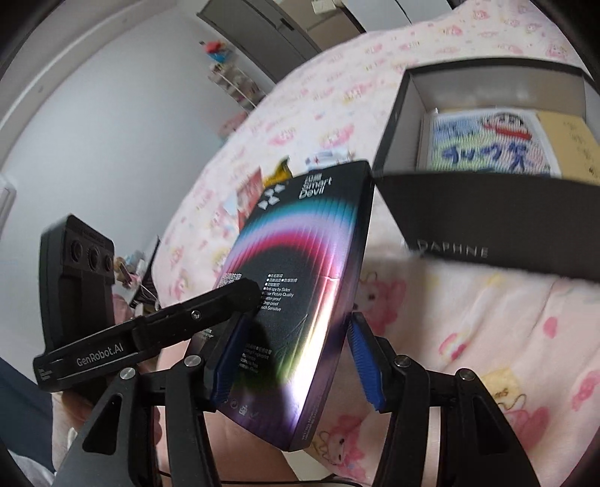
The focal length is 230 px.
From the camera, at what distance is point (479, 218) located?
0.123 m

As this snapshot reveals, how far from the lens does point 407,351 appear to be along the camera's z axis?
168mm

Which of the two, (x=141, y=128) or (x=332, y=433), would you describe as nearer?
(x=332, y=433)

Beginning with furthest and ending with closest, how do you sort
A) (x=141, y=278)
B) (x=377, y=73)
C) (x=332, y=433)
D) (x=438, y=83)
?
(x=141, y=278), (x=377, y=73), (x=438, y=83), (x=332, y=433)

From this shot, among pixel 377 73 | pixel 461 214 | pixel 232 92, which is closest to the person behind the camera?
pixel 461 214

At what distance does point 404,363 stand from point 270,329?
0.068 m

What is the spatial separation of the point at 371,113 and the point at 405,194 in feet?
1.096

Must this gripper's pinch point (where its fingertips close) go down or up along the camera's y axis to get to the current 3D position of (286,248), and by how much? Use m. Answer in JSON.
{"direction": "up", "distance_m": 0.041}

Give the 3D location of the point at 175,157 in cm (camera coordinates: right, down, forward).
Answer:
(-118.9, -97.0, 189.6)

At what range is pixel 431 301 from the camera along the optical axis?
0.579 feet

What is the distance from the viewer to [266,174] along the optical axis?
50.6 cm

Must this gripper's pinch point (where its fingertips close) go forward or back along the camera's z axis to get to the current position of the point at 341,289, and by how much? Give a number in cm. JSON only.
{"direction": "back", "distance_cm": 2.1}

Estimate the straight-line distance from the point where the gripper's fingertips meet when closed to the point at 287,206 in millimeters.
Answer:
80

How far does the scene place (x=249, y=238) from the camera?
16.6 cm

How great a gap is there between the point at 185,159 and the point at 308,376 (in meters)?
2.410

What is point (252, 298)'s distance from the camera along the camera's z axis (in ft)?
0.404

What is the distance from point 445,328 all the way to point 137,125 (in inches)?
99.67

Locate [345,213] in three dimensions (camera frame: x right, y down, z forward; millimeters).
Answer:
(28, -25, 130)

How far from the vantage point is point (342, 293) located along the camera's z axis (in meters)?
0.108

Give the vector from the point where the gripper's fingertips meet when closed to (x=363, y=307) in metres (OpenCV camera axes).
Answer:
(0.065, 0.013, 0.090)

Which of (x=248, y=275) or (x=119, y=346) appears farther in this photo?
(x=248, y=275)

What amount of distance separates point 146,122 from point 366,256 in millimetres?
2429

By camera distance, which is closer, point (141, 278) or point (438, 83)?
point (438, 83)

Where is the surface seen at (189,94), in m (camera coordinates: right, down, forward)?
(-1.143, -1.731, 1.816)

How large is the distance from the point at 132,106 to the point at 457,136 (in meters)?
2.560

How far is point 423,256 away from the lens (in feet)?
0.668

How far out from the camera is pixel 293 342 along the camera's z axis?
10.4 centimetres
